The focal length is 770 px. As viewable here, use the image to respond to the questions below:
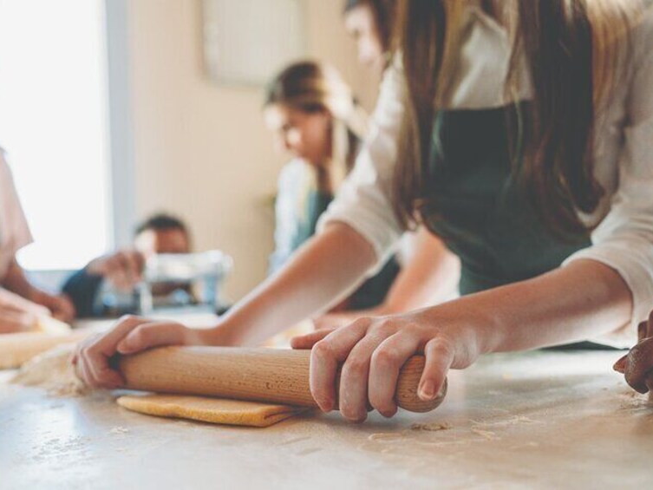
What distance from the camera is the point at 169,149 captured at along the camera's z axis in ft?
12.2

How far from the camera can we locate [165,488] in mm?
473

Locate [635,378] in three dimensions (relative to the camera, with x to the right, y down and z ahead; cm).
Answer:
(26, 11, 65)

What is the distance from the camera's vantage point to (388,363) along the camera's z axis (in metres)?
0.59

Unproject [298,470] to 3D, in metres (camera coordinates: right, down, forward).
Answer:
(-0.02, 0.15, 0.51)

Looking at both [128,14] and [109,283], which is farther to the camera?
[128,14]

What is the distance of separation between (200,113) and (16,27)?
3.05 feet

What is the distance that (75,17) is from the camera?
11.4 ft

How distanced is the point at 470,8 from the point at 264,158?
3.02m

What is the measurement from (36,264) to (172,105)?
3.25ft

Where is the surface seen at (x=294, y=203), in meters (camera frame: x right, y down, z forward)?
(-0.13, -0.16, 3.03)

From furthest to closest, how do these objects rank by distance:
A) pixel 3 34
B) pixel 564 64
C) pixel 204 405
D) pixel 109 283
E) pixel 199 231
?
pixel 199 231 > pixel 3 34 > pixel 109 283 > pixel 564 64 > pixel 204 405

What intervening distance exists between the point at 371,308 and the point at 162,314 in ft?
2.57

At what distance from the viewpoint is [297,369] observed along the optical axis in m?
0.68

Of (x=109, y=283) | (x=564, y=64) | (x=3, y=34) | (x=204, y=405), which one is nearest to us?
(x=204, y=405)

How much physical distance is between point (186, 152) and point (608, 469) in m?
3.45

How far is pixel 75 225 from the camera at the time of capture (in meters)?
3.50

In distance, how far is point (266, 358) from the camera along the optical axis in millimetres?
715

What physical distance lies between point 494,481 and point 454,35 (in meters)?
0.73

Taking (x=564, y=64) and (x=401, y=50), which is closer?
(x=564, y=64)

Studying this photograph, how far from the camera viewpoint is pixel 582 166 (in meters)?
0.88

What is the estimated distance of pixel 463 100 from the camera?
1.07 m

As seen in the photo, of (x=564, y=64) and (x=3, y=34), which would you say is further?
(x=3, y=34)
